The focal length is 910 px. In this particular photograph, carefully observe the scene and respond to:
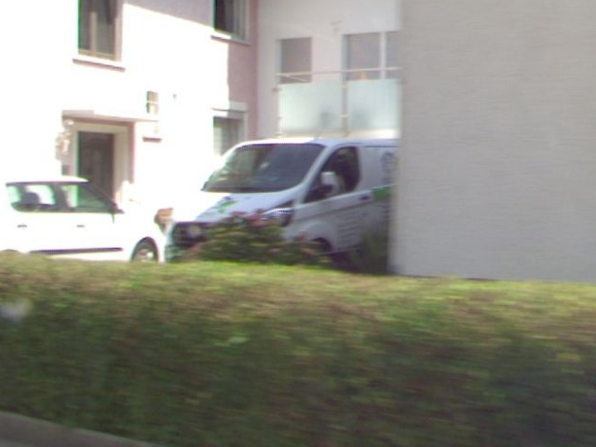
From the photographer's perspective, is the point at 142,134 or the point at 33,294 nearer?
the point at 33,294

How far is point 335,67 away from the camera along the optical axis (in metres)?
18.9

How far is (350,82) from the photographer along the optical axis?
15.9m

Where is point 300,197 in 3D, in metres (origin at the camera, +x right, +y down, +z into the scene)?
(0.05, -0.30, 11.36)

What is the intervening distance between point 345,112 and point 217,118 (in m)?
3.95

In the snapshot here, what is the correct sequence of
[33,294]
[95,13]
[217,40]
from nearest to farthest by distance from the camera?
[33,294] < [95,13] < [217,40]

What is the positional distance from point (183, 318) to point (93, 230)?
8.11m

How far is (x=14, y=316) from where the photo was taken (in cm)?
558

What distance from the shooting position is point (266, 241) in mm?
8369

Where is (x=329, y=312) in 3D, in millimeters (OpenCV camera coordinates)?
(150, 385, 4207)

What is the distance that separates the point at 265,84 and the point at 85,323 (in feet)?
49.6

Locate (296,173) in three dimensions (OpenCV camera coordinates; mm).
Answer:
(2, -675, 13028)

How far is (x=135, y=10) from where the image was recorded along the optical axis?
1660 centimetres

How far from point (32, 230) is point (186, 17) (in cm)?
720

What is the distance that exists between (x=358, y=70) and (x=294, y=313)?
14.9m

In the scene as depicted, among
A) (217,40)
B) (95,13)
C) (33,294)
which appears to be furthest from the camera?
(217,40)

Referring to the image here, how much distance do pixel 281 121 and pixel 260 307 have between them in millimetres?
12544

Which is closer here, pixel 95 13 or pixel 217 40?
pixel 95 13

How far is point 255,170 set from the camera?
43.5 feet

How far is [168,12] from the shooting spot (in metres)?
17.3

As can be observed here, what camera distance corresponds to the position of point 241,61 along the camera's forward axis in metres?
19.4

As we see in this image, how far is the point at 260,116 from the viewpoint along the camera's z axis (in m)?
19.9
